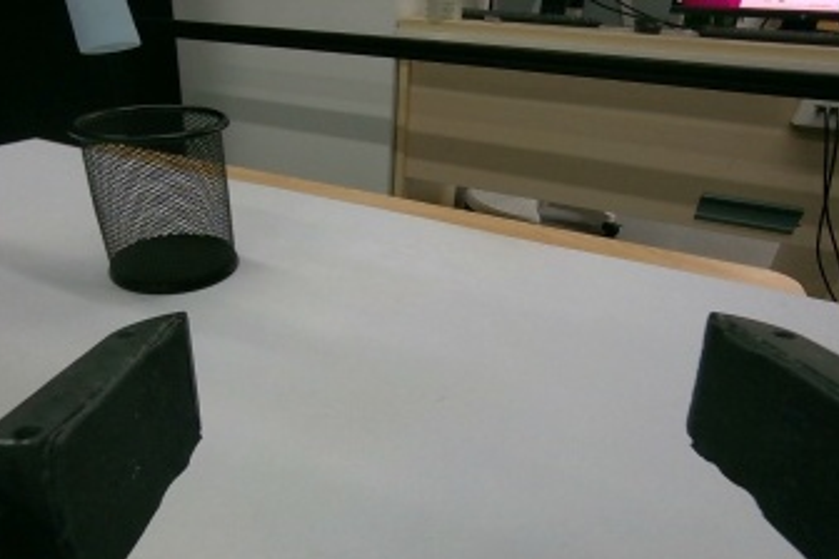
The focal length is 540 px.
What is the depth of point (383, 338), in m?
0.306
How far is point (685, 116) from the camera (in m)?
1.237
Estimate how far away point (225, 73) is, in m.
1.665
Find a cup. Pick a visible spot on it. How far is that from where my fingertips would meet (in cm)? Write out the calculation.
Where the fingertips would meet: at (436, 330), depth ≈ 11.2 cm
Cup: at (158, 198), depth ≈ 31.1 cm
Ahead = object depth − fingertip depth = 31.1 − 11.2 = 19.9 cm
Right of the fingertips ≈ -14.4 cm
Down from the fingertips ≈ -6.4 cm
Distance = √(ahead² + right² + down²) = √(19.9² + (-14.4)² + (-6.4)²) = 25.4 cm
